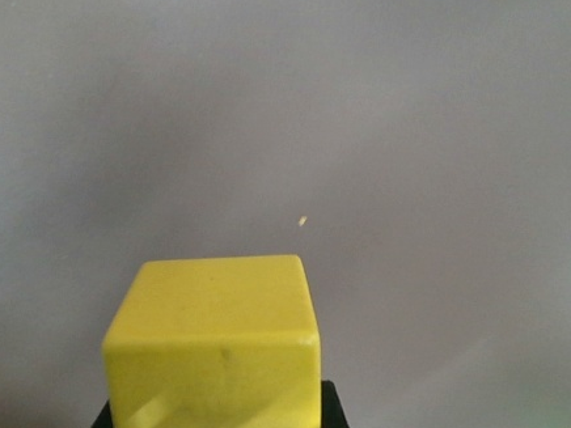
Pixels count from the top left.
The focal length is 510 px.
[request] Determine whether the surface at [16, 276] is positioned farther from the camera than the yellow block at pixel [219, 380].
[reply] yes
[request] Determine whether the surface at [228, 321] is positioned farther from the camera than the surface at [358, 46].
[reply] no
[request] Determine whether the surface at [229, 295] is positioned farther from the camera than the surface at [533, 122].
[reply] no
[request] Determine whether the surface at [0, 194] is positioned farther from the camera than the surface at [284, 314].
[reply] yes
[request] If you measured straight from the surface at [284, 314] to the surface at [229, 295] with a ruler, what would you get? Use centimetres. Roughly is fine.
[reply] 2
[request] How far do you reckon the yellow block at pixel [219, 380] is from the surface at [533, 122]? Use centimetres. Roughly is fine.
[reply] 33
